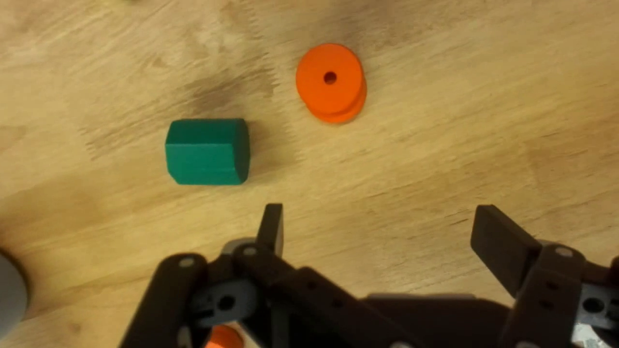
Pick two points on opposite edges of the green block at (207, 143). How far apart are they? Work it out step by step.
Real size ~ 3.7 cm
Opposite edges: (207, 119), (207, 185)
Size in pixels = 185 - 119 = 66 px
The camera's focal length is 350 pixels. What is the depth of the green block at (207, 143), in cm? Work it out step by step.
Distance = focal length * real size / size in pixels = 350 * 3.7 / 66 = 19.6 cm
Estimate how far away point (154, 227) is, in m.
0.24
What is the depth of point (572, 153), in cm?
21.2
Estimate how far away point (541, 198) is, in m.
0.22
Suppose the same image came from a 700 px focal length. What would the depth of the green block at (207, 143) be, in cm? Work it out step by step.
Distance = focal length * real size / size in pixels = 700 * 3.7 / 66 = 39.2 cm
